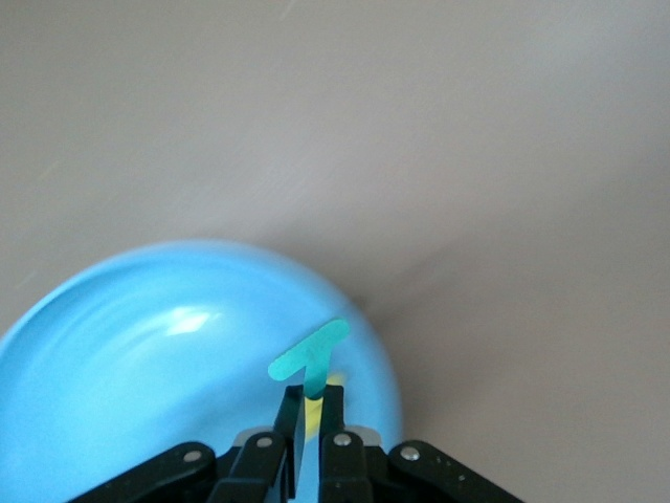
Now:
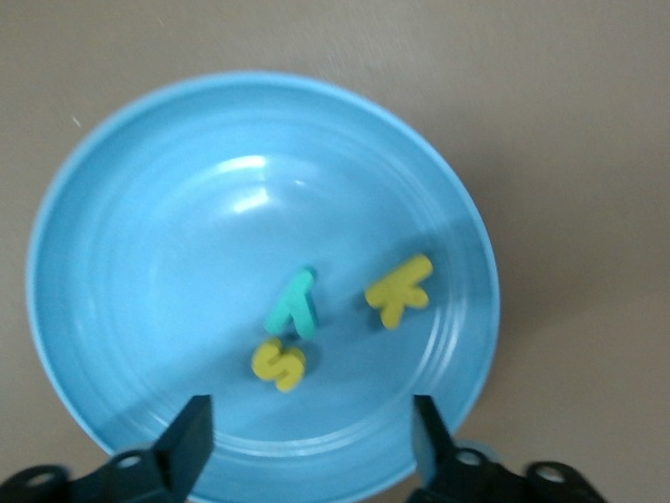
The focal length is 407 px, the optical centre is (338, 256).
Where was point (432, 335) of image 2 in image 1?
hidden
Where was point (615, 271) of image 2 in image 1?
[495, 373]
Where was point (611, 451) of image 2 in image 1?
out of view
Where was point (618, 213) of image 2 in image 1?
[489, 326]
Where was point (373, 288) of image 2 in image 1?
hidden
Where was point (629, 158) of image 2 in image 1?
[490, 285]
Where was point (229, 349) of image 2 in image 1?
hidden
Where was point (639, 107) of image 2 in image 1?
[490, 248]
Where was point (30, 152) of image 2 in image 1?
out of view
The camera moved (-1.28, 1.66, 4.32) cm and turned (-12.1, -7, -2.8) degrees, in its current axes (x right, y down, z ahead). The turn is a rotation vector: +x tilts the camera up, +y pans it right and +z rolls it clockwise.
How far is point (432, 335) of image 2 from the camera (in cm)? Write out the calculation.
Match in image 1: hidden, so can't triangulate
Depth ≈ 18.7 cm
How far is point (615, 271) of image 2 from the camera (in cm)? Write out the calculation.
Match in image 1: (495, 373)
Lens distortion: small
Without the rotation = (495, 373) rotated by (12.1, 7, 2.8) degrees = (544, 297)
Shift in x = 544 - 615 = -71 px
Pixels from centre = 544 - 338 = 206 px
Depth = (focal length * move right - pixels from centre * move ahead) / shift = (407 * (-1.28) - 206 * 4.32) / (-71) = (-520.96 - 889.92) / (-71) = -1410.88 / (-71) = 19.9 cm
